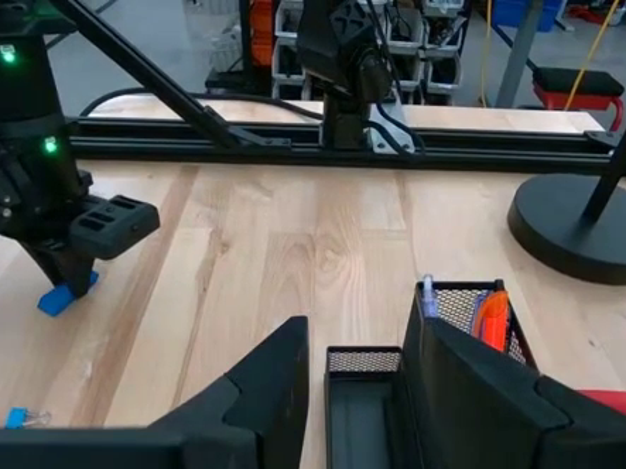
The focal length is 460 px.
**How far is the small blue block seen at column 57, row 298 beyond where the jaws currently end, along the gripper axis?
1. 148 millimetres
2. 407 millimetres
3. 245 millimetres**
3

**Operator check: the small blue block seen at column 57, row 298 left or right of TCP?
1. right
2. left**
2

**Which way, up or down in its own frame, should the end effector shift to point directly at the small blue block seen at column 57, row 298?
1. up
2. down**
2

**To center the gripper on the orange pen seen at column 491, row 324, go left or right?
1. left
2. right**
2

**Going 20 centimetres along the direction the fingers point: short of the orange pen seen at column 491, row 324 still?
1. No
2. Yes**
1

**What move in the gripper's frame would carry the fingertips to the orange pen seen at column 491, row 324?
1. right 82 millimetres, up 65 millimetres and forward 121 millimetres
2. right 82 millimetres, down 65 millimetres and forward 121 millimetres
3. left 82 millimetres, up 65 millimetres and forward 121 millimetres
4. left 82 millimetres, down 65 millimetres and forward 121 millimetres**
2

